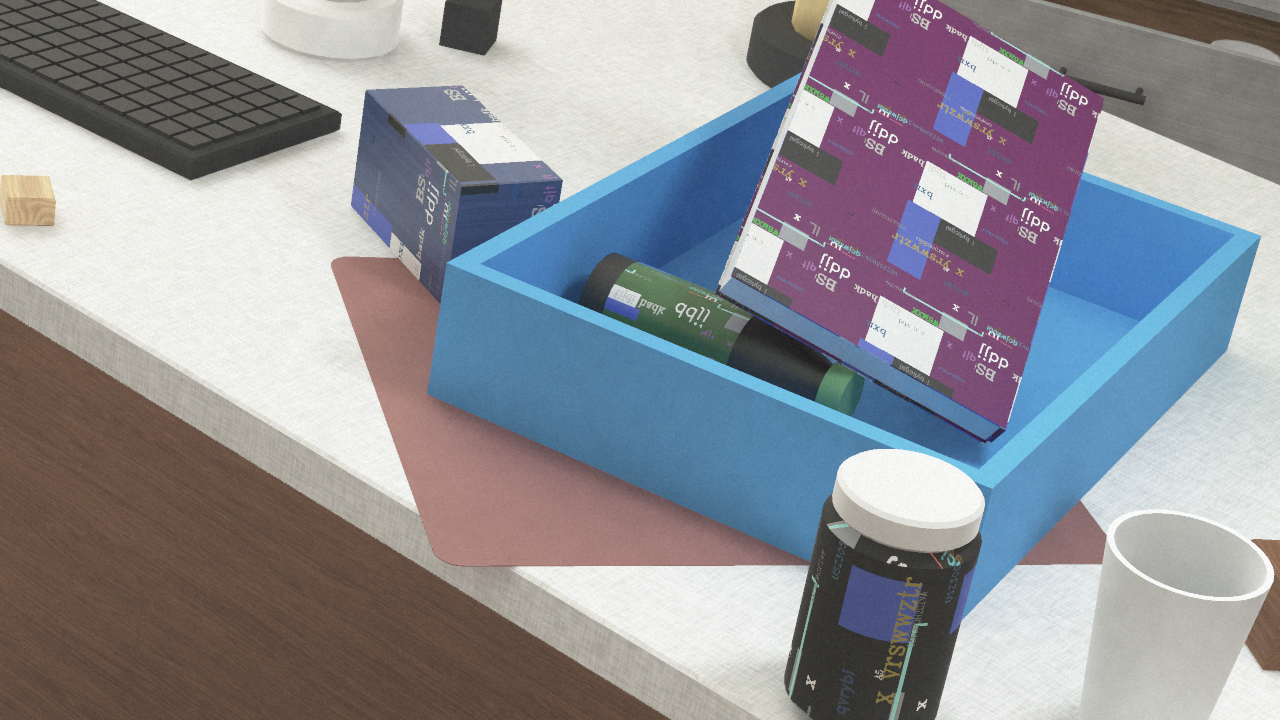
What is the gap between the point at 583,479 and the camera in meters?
1.316

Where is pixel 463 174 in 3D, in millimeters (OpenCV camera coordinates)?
(-94, -99, 1434)

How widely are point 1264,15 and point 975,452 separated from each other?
186.4 cm

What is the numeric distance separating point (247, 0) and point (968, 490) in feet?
2.772

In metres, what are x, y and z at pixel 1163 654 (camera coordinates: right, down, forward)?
(0.220, 0.124, 1.128)

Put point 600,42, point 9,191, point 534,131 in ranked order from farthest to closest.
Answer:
point 600,42 → point 534,131 → point 9,191

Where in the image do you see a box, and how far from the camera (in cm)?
(443, 176), 143.9 cm

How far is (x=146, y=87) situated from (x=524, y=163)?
28.4cm

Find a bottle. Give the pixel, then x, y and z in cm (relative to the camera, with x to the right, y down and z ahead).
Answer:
(716, 330), at (4.0, -1.5, 138.5)

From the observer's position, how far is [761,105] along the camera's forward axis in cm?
159.2

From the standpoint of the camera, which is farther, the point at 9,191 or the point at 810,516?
the point at 9,191

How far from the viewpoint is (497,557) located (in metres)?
1.239

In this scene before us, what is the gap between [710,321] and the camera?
138.8 cm

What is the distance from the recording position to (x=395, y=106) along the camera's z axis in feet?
4.925

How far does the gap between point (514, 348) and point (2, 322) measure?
174.7cm

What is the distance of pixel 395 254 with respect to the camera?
1.502 meters

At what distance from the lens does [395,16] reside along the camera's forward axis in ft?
5.756

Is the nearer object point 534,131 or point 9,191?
point 9,191

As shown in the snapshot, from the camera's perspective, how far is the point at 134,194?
59.75 inches
